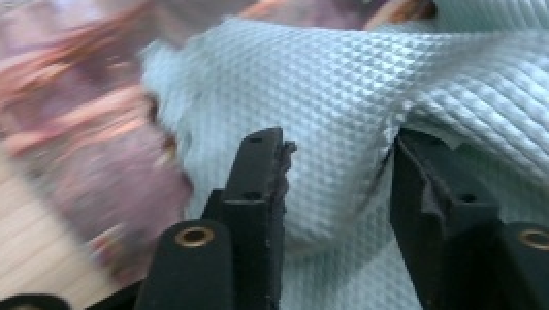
Is it more than 5 inches from the camera to the pale blue cloth at column 521, row 89? -> Nope
Is it more than 10 inches from the camera to the magazine at column 46, row 67? -> Nope
Is it more than 4 inches from the camera to the surface at column 91, row 255? -> Yep
